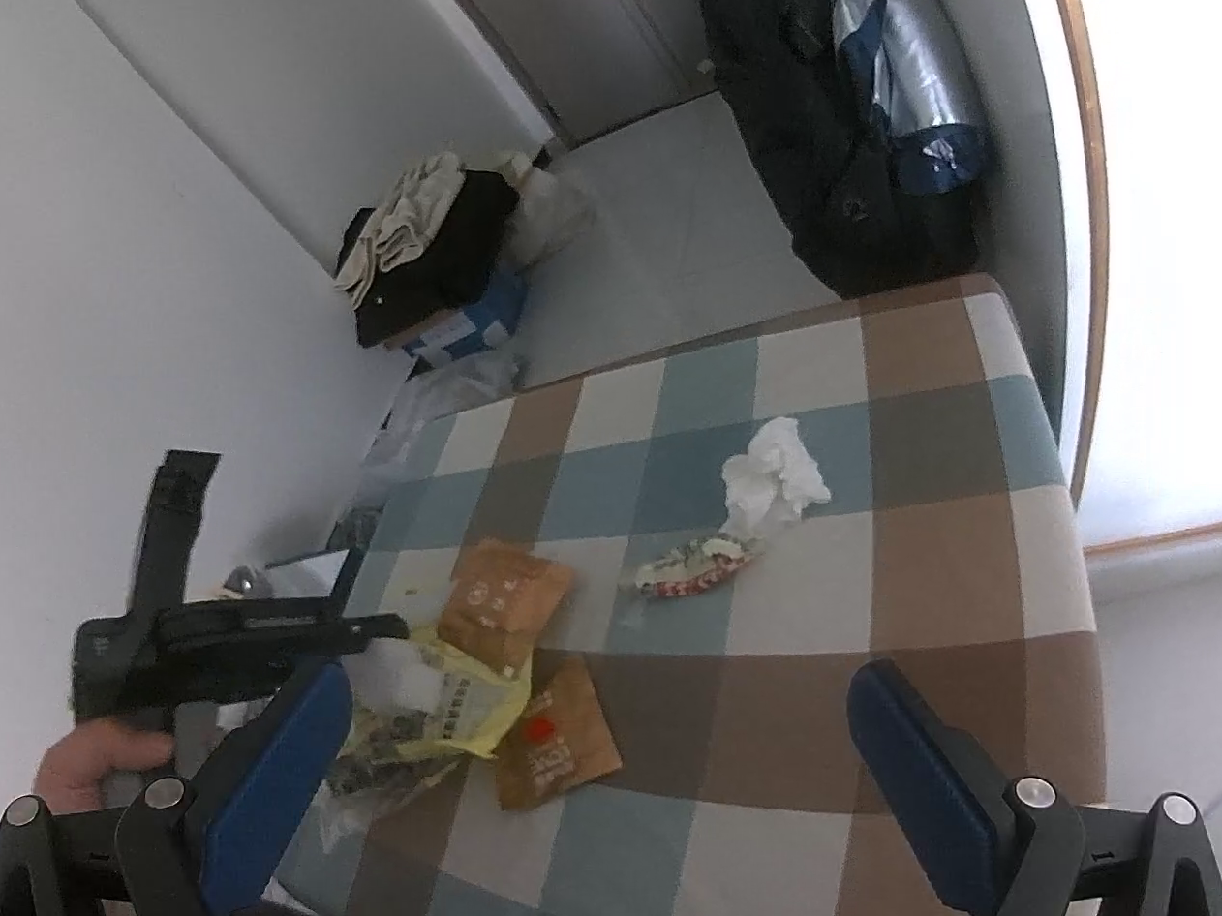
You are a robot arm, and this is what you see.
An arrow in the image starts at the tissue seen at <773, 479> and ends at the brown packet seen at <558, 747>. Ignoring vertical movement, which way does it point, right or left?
Left
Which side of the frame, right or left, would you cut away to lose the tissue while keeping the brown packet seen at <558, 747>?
Right
